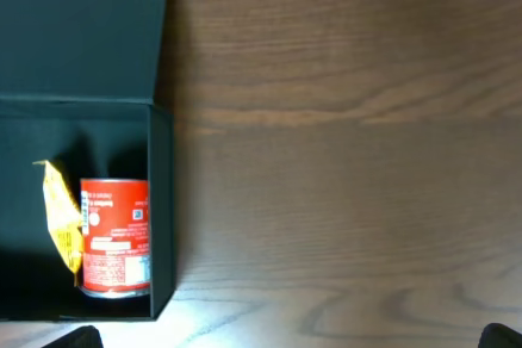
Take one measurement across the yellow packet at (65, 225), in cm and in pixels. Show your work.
Real size ≈ 9.6 cm
Edges: (53, 166), (75, 273)
Size in pixels = √((75 - 53)² + (273 - 166)²) = 109 px
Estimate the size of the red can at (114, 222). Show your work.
Real size ≈ 9.9 cm
Edges: (114, 180), (116, 296)
Size in pixels = √((116 - 114)² + (296 - 180)²) = 116 px
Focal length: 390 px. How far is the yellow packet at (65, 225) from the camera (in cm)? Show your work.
Distance from the camera = focal length · real size / size in pixels = 390 · 9.6 / 109 = 34.3 cm
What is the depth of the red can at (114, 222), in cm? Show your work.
Distance from the camera = focal length · real size / size in pixels = 390 · 9.9 / 116 = 33.3 cm
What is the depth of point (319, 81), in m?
0.395
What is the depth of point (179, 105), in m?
0.386
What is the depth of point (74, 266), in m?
0.345
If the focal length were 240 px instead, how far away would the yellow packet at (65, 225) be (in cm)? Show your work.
Distance from the camera = focal length · real size / size in pixels = 240 · 9.6 / 109 = 21.1 cm
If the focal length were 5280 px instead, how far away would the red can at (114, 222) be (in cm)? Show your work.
Distance from the camera = focal length · real size / size in pixels = 5280 · 9.9 / 116 = 450.6 cm
